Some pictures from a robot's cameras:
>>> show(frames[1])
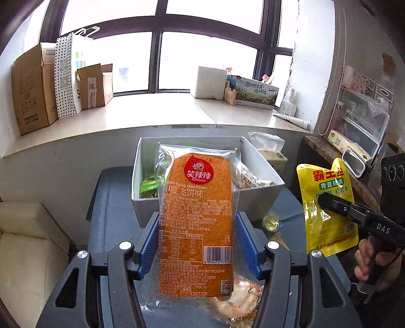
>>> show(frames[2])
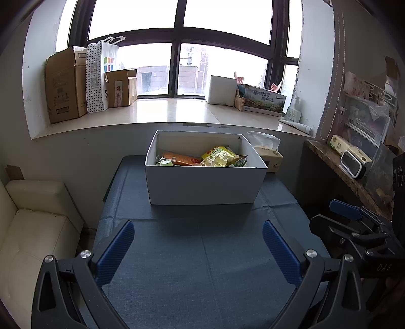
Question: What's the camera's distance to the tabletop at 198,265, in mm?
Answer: 270 millimetres

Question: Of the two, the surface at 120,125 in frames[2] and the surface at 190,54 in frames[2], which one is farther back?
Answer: the surface at 190,54 in frames[2]

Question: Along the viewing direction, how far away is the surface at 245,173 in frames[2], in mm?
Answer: 354 millimetres

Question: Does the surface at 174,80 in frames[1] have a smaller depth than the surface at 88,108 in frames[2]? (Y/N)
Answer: N

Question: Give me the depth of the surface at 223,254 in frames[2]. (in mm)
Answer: 294 millimetres

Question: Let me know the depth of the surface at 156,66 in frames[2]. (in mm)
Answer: 827 millimetres

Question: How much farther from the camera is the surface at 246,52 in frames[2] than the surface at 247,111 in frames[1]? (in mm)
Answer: 137 millimetres

